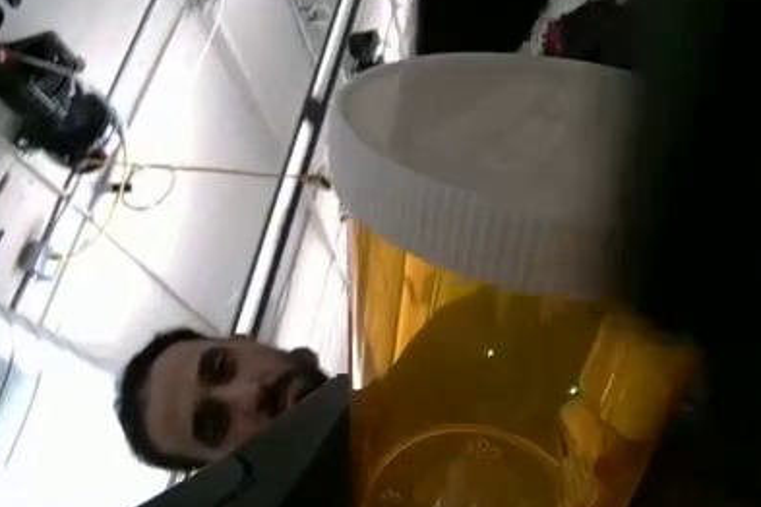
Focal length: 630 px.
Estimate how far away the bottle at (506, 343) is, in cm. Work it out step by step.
Actual size ~ 3.7 cm
Edge pixels: (354, 353), (657, 334)
Size in pixels = sqrt((657 - 354)**2 + (353 - 334)**2) = 304 px
Distance = focal length * actual size / size in pixels = 630 * 3.7 / 304 = 7.7 cm
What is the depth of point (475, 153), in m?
0.068
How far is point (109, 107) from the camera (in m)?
2.367
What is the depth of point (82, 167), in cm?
240.4
